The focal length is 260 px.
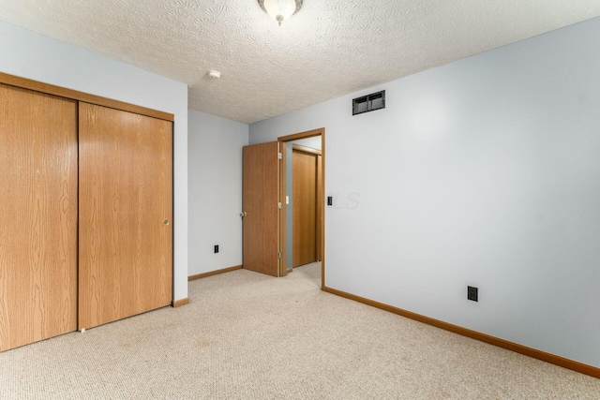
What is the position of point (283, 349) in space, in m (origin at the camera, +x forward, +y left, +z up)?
(2.03, 0.13, -1.15)

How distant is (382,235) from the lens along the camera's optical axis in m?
2.83

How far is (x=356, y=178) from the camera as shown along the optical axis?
3.04 metres

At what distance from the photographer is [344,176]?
3154mm

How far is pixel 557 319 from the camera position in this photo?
1899mm

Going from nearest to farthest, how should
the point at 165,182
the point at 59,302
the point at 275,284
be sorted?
the point at 59,302 < the point at 165,182 < the point at 275,284

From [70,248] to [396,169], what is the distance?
3.04 meters

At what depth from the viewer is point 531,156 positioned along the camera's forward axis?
6.58ft

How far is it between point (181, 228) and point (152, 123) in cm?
111

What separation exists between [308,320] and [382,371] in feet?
2.84

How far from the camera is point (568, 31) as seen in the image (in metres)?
1.87

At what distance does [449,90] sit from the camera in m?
2.39

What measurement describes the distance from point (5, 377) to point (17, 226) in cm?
101

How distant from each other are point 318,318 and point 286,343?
1.72ft

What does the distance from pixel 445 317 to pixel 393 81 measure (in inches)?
92.4

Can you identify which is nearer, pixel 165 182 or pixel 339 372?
pixel 339 372

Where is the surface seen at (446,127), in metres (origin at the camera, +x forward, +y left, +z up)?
(2.40, -1.33, 0.66)

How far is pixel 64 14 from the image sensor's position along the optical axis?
5.86 ft

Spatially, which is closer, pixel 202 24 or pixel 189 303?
pixel 202 24

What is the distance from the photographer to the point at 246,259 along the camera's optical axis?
4328 mm

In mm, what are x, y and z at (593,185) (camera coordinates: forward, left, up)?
(1783, -1981, 95)

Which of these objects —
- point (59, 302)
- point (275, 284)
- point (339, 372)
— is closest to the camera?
point (339, 372)

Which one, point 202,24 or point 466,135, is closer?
point 202,24
